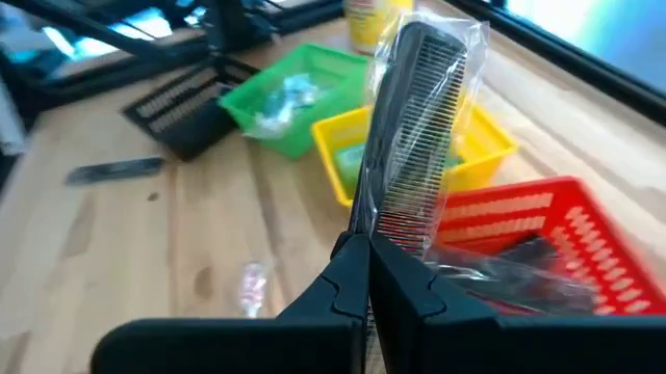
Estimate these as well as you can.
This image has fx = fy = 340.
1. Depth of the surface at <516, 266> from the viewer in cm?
24.8
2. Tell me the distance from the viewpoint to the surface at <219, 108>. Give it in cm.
42.7
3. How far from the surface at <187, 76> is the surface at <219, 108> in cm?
9.5
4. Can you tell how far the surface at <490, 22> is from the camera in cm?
52.7
